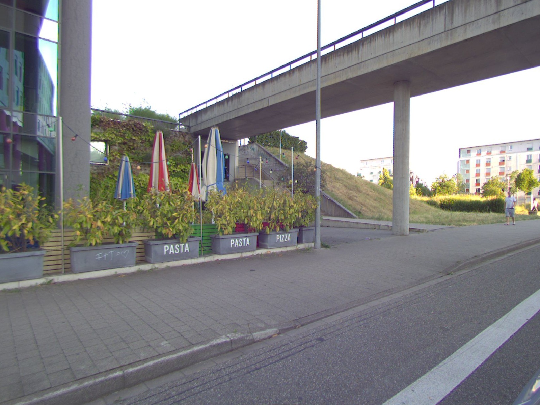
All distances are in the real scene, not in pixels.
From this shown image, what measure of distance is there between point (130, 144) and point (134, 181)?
1.98 m

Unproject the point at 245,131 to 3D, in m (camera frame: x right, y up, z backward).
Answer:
(-1.54, 4.40, -21.59)

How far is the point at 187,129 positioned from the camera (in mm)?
22584

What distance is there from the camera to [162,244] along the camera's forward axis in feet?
21.4

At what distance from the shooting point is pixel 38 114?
12513 millimetres

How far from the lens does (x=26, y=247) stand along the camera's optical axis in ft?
18.3

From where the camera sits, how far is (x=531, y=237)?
11117 mm

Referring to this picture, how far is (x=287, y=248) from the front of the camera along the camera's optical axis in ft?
28.1

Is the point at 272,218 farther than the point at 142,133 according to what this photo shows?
No

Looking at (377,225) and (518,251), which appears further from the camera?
(377,225)

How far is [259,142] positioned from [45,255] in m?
22.7

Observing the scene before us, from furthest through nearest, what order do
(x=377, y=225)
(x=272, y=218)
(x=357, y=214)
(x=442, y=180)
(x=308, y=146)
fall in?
(x=442, y=180)
(x=308, y=146)
(x=357, y=214)
(x=377, y=225)
(x=272, y=218)

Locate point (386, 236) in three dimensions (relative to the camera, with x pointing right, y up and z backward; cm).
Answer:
(396, -112, -1119)

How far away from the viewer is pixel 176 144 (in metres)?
21.1

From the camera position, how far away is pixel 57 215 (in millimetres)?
5702

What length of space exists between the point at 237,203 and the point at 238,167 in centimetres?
1883

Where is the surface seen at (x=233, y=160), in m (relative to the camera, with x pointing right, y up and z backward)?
(-2.55, 2.86, -24.00)

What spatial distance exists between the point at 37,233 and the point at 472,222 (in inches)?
701

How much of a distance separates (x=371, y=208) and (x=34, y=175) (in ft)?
59.9

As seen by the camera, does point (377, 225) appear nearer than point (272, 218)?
No

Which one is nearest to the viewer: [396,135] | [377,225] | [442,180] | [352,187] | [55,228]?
[55,228]

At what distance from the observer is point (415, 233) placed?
12.1 metres

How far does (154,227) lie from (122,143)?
1415cm
